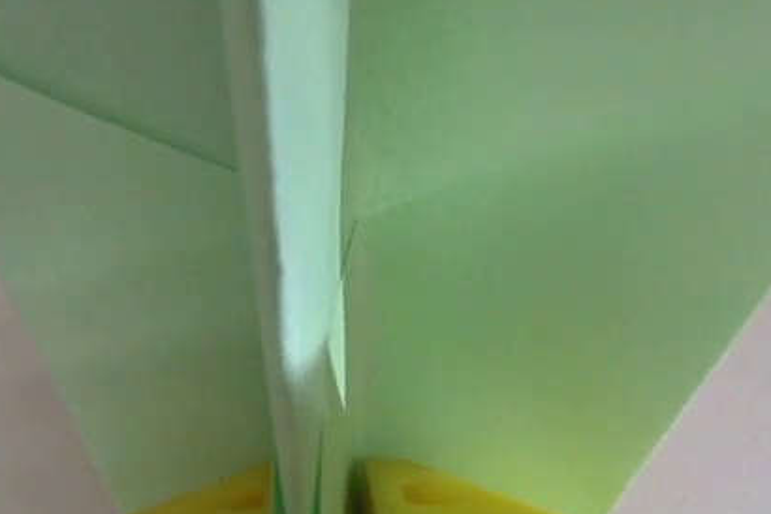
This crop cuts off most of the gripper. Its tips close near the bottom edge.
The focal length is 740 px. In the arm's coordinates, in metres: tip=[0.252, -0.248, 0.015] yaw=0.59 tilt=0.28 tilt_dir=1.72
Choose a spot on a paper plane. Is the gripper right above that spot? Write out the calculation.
Paper plane: pixel (566, 144)
Going straight down, the gripper lands at: (334, 494)
Gap right in the picture ≈ 0.026 m
Gap up in the picture ≈ 0.044 m
Picture right, in the arm's axes = (cos(yaw), sin(yaw)) = (cos(0.59), sin(0.59)) = (0.831, 0.556)
Picture up, in the arm's axes = (-sin(yaw), cos(yaw)) = (-0.556, 0.831)
Move = gap right · picture right + gap up · picture up = 0.026 · (0.831, 0.556) + 0.044 · (-0.556, 0.831) = (-0.003, 0.051) m
New position = tip + move = (0.252, -0.248) + (-0.003, 0.051) = (0.249, -0.197) m
Length of the move = √((-0.003)² + 0.051²) = 0.051 m
Lined up (within 0.02 m)? 0.051 ≥ 0.02, so no
